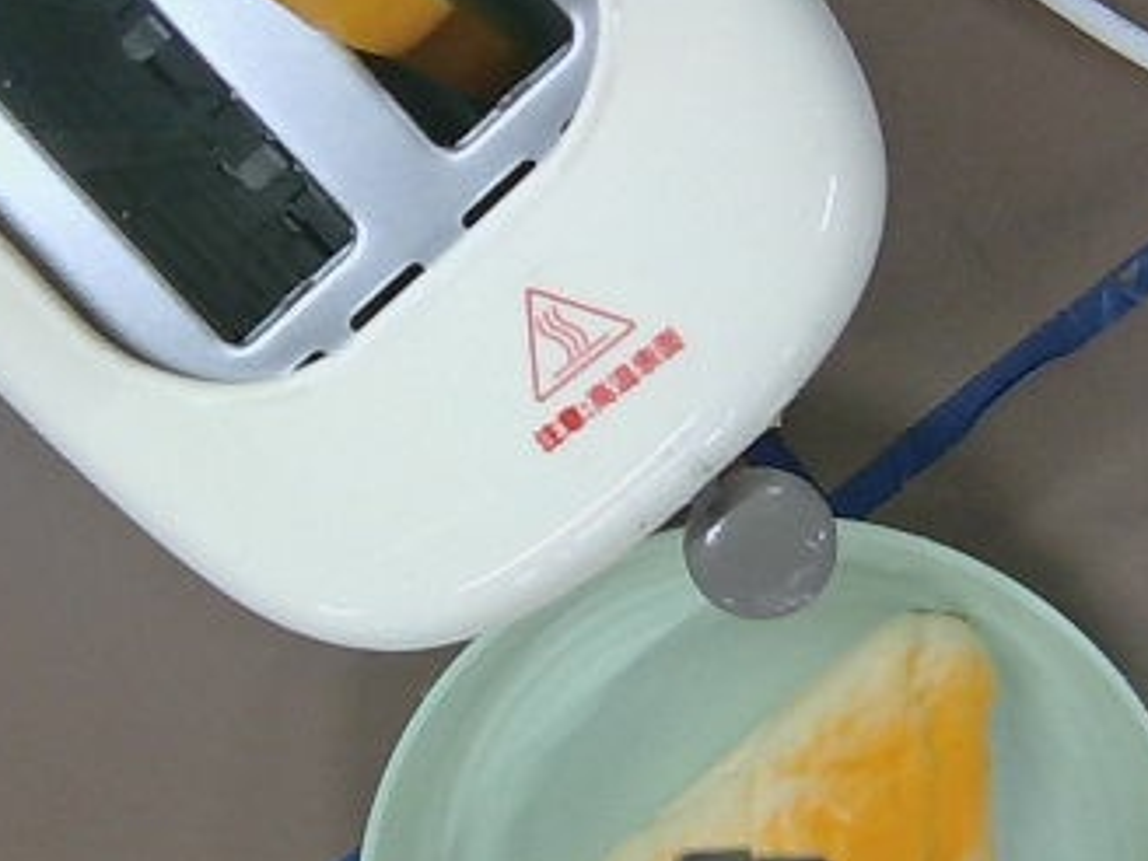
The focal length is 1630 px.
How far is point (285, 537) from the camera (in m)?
0.234
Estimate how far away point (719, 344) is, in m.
0.226
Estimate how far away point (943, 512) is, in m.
0.390
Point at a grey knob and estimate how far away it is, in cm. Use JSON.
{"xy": [761, 544], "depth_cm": 25.5}
